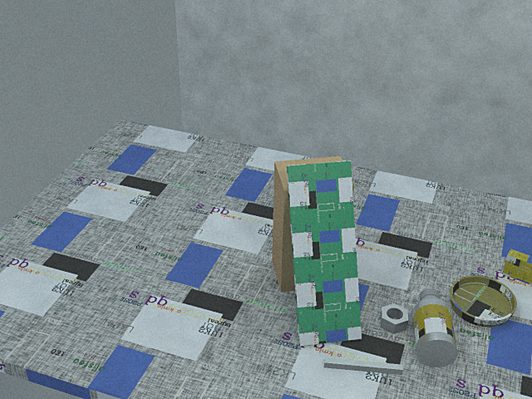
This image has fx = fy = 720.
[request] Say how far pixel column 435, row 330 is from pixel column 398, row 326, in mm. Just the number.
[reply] 73
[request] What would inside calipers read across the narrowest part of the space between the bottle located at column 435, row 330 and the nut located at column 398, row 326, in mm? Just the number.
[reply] 7
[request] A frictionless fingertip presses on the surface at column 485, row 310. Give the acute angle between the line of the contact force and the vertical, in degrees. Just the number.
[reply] 0
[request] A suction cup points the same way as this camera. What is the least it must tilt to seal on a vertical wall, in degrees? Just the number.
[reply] 35
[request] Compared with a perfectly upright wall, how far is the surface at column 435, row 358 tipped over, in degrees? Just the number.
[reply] 0
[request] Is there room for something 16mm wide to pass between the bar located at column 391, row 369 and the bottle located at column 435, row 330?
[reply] yes
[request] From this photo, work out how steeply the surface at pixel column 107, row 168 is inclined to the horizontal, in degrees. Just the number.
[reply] 0
